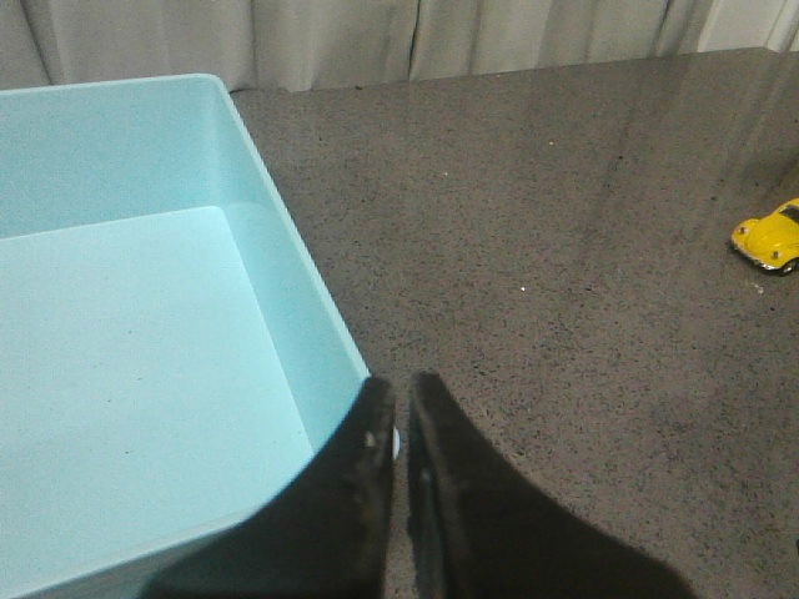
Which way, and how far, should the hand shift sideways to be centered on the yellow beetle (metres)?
0.274 meters right
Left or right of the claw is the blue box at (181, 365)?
Left
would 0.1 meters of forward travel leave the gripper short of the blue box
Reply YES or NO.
YES
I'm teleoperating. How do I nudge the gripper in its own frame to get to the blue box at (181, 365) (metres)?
0.122 meters left, 0.101 meters down, 0.217 meters forward
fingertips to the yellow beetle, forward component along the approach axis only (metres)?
~0.334 meters
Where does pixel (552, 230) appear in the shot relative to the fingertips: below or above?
Above
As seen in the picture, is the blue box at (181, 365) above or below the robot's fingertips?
Above
